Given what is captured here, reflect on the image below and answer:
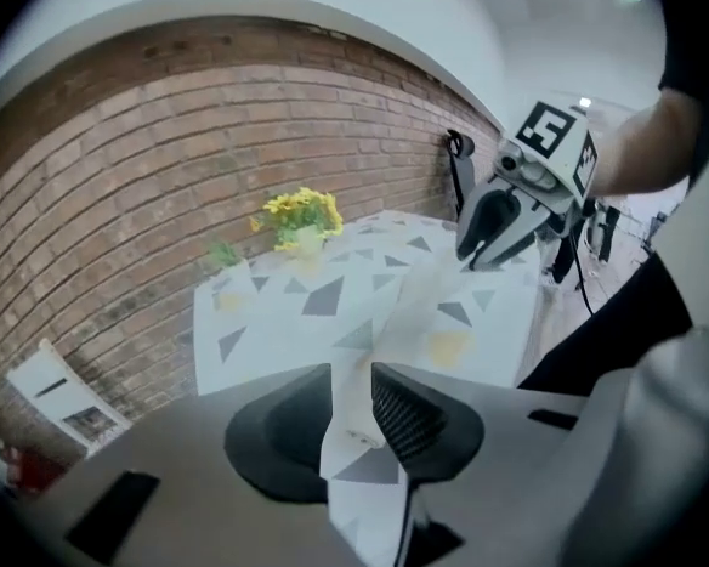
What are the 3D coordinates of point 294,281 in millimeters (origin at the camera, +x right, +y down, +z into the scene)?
(-131, -5, 387)

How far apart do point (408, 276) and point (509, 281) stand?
0.211 meters

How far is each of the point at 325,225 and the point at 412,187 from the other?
642 mm

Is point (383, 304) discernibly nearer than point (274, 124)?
Yes

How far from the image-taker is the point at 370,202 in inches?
27.56

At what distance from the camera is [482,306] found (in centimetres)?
27.0

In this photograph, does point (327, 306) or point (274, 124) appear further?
point (274, 124)

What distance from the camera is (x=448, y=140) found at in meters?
0.850

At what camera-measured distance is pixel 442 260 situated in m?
0.397

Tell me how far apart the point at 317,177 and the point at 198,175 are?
33.7cm

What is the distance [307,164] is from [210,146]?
0.896 ft

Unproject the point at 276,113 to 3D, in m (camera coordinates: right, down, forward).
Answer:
(-0.208, -0.453, 0.352)

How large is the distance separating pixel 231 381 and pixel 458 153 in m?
1.268

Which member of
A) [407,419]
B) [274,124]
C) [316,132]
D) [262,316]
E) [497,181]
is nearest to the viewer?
[407,419]

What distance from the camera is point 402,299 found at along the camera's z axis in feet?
1.010

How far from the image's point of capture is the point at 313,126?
432 mm

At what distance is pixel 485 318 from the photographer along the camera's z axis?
24.9cm

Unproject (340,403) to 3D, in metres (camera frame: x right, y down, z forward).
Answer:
(-0.015, 0.132, 0.181)

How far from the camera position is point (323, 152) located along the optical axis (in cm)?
49.0

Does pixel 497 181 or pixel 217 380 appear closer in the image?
pixel 497 181

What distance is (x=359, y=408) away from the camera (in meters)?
0.175

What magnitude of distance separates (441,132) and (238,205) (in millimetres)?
1142

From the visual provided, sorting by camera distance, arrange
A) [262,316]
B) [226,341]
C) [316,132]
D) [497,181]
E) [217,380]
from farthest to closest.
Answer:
[316,132], [262,316], [226,341], [217,380], [497,181]
